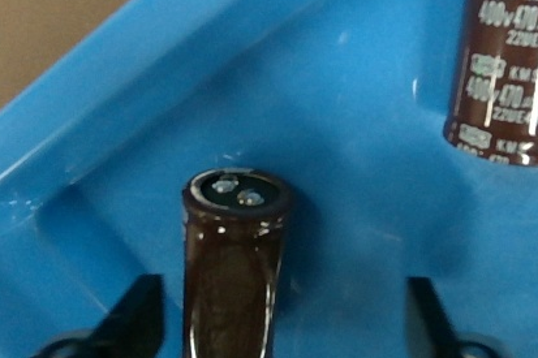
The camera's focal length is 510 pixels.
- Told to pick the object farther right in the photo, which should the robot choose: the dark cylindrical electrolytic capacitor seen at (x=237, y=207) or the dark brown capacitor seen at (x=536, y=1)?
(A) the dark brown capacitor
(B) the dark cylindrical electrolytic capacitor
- A
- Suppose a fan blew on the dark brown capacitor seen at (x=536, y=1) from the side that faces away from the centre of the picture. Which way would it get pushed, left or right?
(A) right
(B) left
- B
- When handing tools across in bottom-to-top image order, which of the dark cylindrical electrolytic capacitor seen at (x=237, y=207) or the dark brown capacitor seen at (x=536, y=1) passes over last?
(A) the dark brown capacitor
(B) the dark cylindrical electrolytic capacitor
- A
